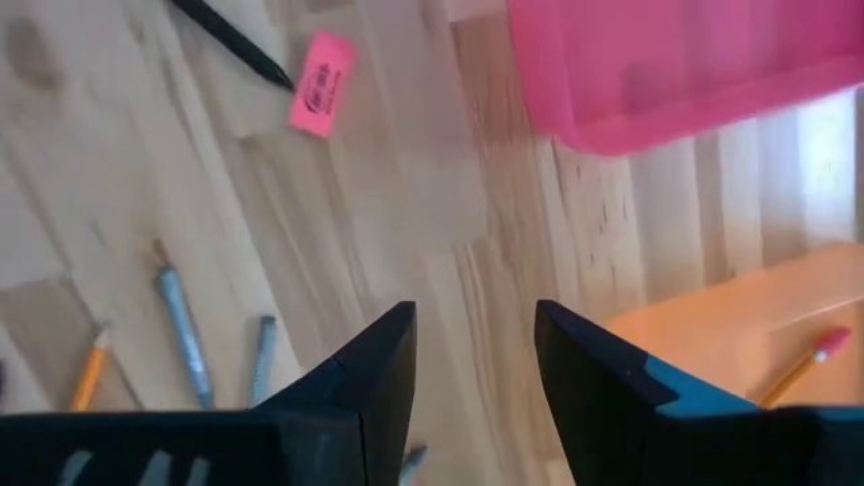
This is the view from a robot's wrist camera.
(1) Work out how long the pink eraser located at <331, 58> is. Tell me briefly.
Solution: I make the pink eraser located at <331, 58> about 0.049m.
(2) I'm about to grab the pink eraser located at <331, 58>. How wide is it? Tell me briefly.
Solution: 0.021m
